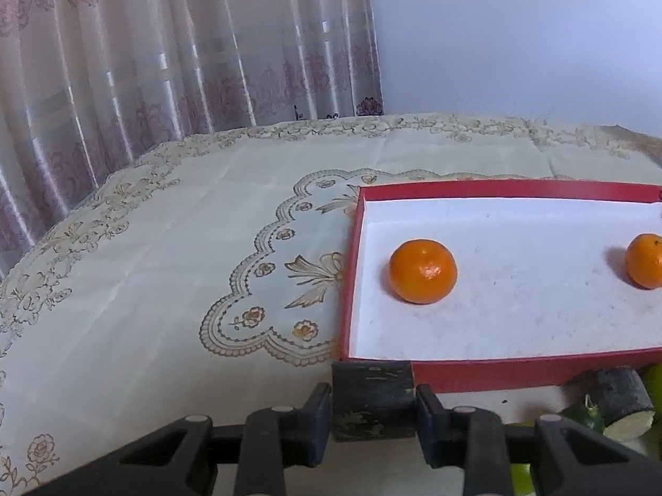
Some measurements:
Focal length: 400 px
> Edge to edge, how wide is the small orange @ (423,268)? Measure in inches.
Just about 1.7 inches.
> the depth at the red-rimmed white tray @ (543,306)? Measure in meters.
The depth is 0.248 meters.
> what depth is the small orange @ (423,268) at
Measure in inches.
Looks like 9.5 inches.
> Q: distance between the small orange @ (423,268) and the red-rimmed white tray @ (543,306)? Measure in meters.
Roughly 0.087 meters in a straight line.
